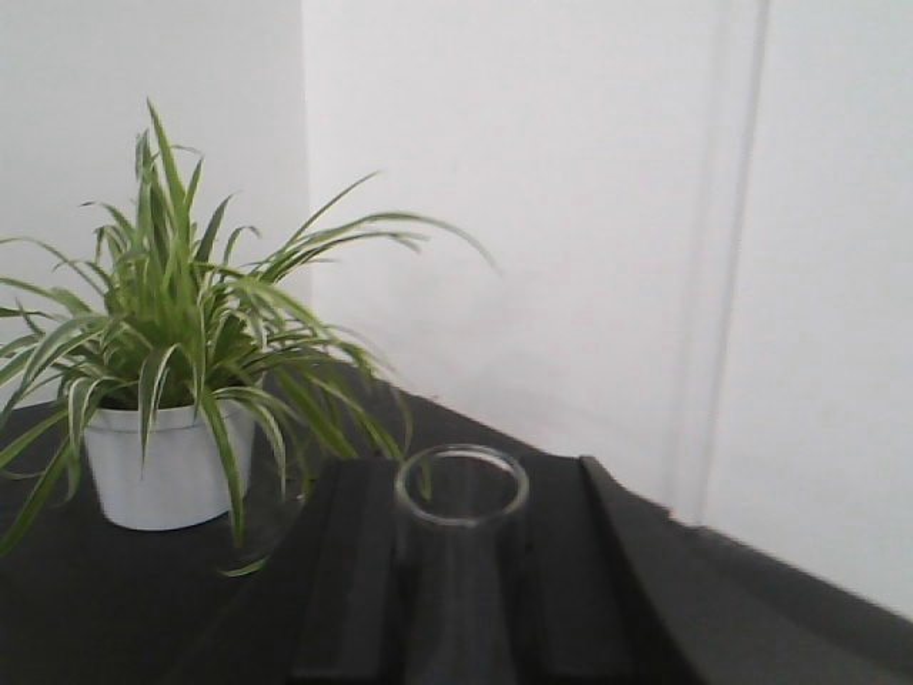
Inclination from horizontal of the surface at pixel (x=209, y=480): 82°
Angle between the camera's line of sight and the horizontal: 17°
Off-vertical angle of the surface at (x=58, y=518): 90°
